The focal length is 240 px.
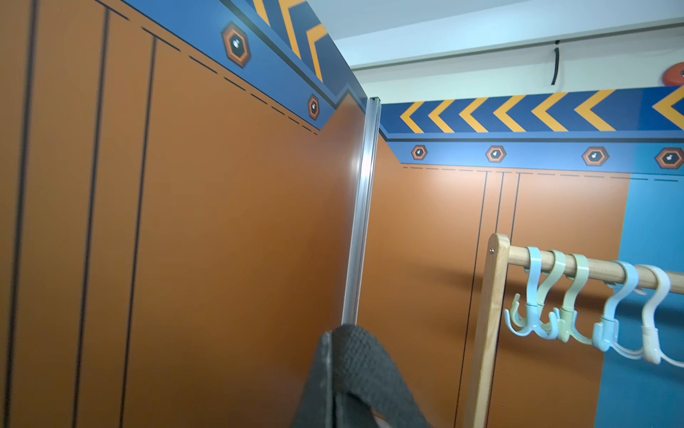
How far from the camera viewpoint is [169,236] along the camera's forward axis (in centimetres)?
26.1

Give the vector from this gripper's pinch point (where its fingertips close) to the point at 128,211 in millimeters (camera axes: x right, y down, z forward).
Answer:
(-193, -49, 129)

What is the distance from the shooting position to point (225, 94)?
30.1 centimetres

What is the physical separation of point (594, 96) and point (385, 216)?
56.3cm

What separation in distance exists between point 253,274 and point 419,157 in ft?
1.890

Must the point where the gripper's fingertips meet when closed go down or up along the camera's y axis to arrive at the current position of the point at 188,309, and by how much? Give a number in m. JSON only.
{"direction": "down", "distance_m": 0.063}

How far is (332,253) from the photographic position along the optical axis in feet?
2.147

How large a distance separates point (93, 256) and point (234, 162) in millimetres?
171

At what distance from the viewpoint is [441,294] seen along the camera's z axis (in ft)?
2.285

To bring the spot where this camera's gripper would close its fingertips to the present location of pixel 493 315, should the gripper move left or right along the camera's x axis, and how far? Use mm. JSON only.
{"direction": "right", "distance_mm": 256}

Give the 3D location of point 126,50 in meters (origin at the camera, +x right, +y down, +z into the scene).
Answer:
(-0.182, -0.130, 0.209)

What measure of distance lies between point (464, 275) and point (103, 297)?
74.0 centimetres

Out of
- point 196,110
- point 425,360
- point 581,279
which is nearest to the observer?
point 196,110

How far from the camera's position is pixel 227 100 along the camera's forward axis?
0.995 feet

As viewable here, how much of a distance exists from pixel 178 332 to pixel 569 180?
83.4 cm

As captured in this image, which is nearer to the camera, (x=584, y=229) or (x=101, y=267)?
(x=101, y=267)

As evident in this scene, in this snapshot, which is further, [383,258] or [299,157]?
[383,258]

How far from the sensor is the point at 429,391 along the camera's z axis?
70.5 cm

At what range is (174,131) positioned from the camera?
25.2cm

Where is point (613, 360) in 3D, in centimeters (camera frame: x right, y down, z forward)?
(63.4, 32.0, 54.3)

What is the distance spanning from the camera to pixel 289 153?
0.430 meters

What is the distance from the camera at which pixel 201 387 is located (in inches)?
12.70

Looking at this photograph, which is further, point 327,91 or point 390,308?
point 390,308

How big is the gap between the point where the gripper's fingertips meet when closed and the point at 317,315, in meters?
0.565

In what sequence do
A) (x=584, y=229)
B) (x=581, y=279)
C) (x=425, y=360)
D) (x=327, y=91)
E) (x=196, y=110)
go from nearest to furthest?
(x=196, y=110) → (x=581, y=279) → (x=327, y=91) → (x=584, y=229) → (x=425, y=360)

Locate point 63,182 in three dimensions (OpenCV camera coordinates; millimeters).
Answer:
(-210, -20, 184)

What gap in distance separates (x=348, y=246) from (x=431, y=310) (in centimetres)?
30.2
